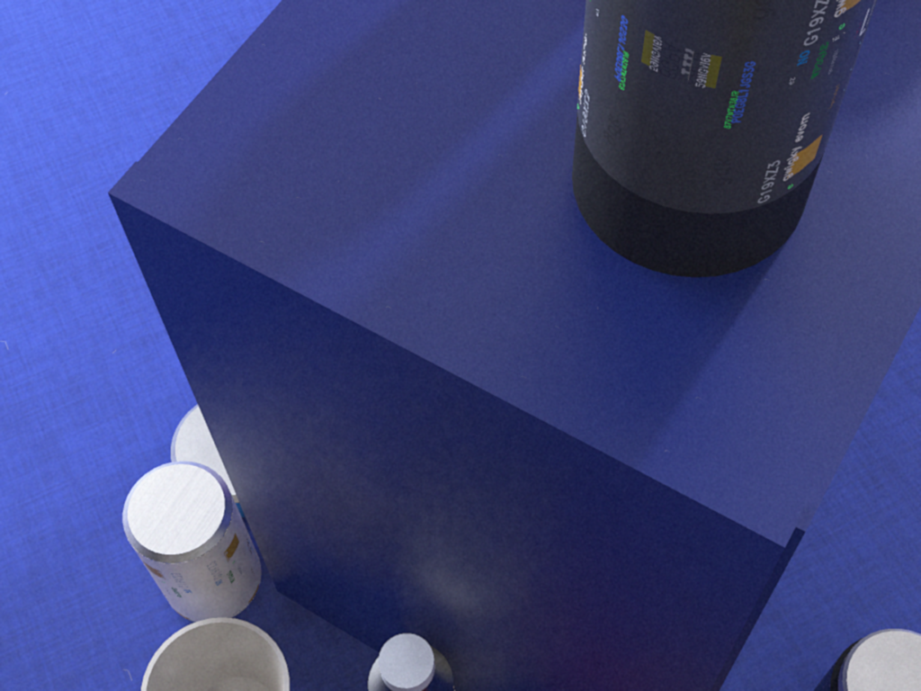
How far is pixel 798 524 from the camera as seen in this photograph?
1.423 ft

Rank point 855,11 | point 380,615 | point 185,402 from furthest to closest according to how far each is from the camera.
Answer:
point 185,402 > point 380,615 > point 855,11

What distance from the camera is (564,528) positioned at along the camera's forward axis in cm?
52.2

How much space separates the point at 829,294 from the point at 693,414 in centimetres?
7.0

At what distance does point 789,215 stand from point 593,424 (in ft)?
0.33

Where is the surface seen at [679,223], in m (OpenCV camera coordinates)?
(0.075, -0.041, 0.454)

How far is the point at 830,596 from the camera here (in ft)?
2.92

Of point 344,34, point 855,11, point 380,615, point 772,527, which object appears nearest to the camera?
point 855,11

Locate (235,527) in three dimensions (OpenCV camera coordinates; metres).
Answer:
(-0.137, 0.111, 0.812)

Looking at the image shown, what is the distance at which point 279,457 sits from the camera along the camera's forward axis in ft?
2.15

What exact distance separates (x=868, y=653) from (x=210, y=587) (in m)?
0.39

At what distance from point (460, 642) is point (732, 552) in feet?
1.04

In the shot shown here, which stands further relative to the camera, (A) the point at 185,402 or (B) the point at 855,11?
(A) the point at 185,402

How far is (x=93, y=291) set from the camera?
1.02m

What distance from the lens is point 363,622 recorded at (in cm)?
83.2

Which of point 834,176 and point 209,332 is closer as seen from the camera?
point 834,176

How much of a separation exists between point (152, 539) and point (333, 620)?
146 mm

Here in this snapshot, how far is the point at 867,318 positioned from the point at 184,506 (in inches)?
18.21

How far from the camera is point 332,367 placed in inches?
20.52

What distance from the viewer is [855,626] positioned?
878mm

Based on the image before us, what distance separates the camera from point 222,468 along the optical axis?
90.6 cm

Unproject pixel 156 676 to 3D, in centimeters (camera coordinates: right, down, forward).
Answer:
(-18.3, 19.9, 80.3)
